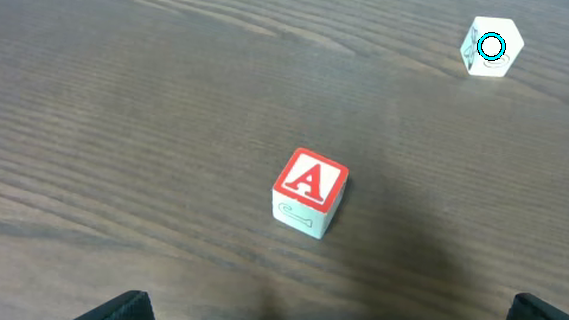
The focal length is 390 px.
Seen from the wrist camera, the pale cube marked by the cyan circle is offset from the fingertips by 117 mm right.
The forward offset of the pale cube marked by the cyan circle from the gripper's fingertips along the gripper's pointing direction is 214 mm.
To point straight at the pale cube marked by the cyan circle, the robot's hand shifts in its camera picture up.
